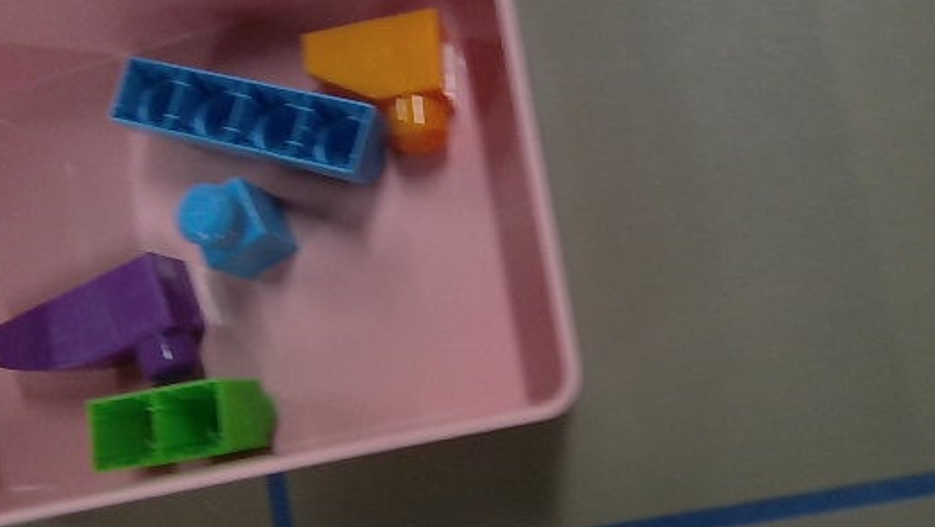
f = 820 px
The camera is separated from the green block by 373 mm.
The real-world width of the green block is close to 33 mm.
